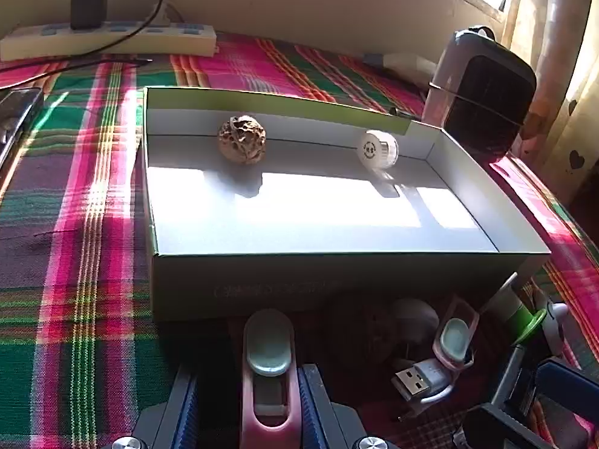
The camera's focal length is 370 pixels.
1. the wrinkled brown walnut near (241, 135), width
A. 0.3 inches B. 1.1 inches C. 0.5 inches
B. 1.1 inches
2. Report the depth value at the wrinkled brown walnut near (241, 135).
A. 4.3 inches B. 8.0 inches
B. 8.0 inches
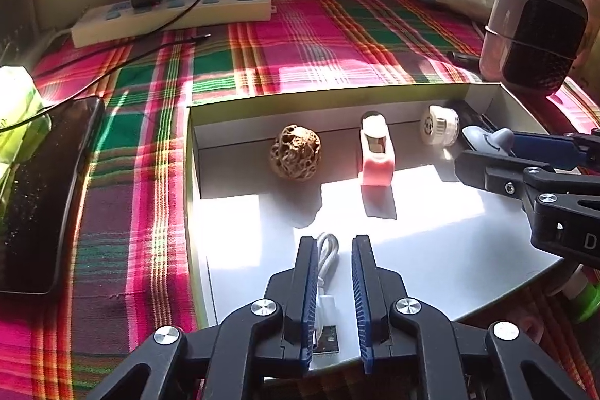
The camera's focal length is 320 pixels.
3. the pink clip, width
0.8 inches
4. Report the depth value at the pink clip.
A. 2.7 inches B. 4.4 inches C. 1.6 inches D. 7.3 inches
D. 7.3 inches
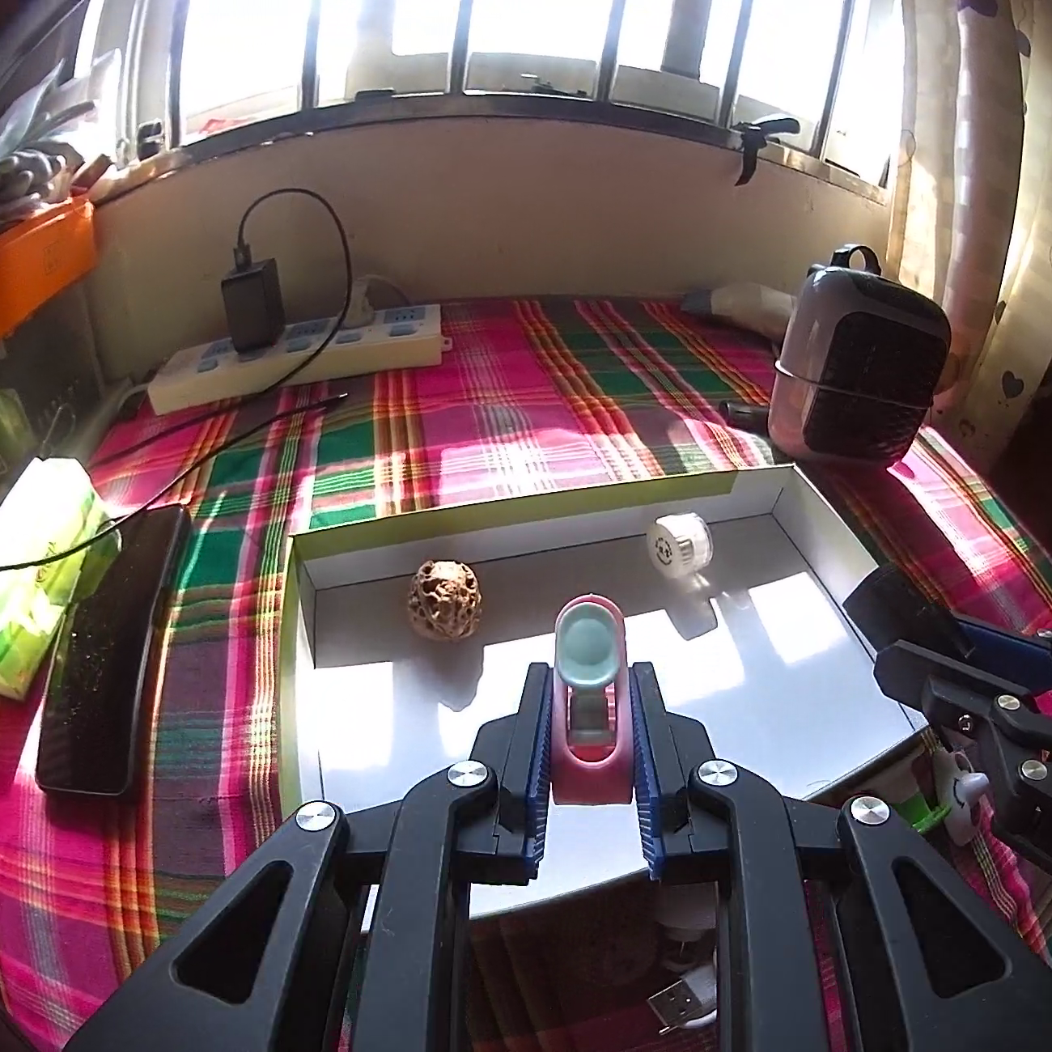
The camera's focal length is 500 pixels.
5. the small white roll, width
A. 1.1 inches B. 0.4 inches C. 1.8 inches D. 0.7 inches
A. 1.1 inches
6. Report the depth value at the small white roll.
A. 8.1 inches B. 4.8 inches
A. 8.1 inches
